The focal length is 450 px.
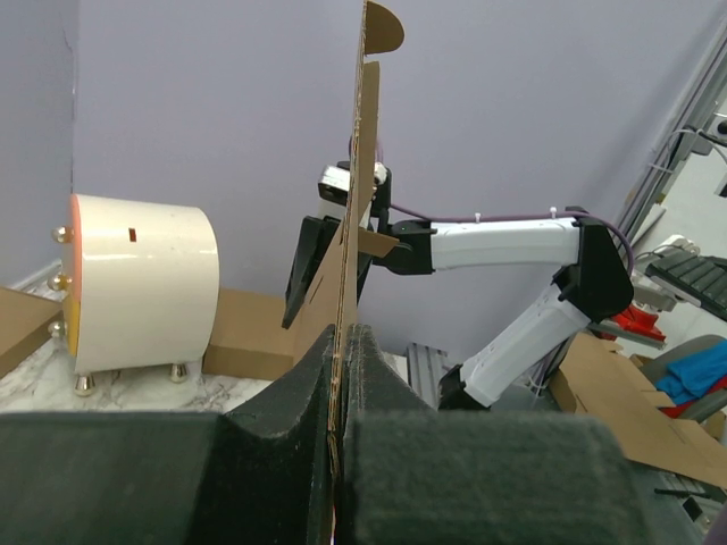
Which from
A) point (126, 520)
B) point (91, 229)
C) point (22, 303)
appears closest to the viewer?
point (126, 520)

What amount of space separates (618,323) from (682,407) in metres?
0.62

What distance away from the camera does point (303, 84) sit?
779 millimetres

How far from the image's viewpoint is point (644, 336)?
56.49 inches

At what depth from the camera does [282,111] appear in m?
0.80

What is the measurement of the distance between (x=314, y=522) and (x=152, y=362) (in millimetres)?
646

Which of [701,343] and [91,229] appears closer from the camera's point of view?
[91,229]

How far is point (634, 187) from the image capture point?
0.82 meters

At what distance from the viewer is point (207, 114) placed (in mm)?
806

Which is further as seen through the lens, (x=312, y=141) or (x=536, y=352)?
(x=312, y=141)

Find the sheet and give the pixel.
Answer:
[361, 170]

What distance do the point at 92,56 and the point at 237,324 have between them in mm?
533

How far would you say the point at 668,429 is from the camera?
1.00 meters

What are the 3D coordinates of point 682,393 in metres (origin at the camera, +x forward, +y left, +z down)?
(1.782, -1.272, 0.465)

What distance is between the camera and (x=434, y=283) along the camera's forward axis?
933 millimetres

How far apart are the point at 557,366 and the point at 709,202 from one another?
2.34 meters

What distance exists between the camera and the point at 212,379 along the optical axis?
72.1 centimetres

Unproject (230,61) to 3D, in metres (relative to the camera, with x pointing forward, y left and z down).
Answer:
(0.767, 0.239, -0.376)
